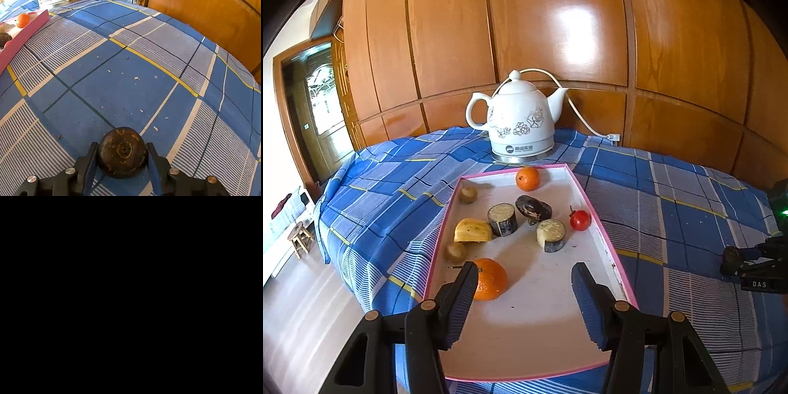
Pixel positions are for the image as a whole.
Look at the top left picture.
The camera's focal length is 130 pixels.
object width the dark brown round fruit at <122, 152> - 4.0 cm
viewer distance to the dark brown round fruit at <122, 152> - 10.1 cm
